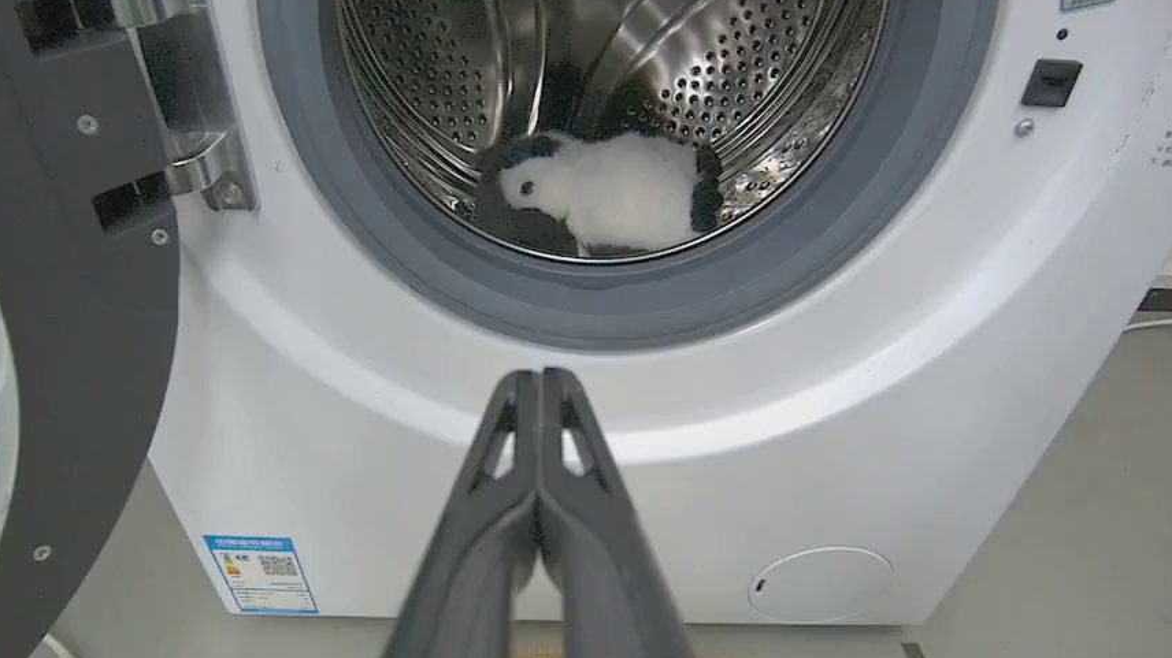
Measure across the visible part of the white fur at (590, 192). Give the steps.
Actual size ≈ 16.1 cm
Endpoints: (503, 194), (692, 190)
Size in the image = √((692 − 503)² + (194 − 190)²) = 189 px
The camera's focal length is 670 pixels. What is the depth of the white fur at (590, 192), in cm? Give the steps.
Depth = focal length × actual size / size in the image = 670 × 16.1 / 189 = 57.1 cm
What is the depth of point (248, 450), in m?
0.45
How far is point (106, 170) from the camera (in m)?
0.28
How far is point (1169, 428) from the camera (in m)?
0.80
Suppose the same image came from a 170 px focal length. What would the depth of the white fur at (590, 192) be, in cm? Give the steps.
Depth = focal length × actual size / size in the image = 170 × 16.1 / 189 = 14.5 cm
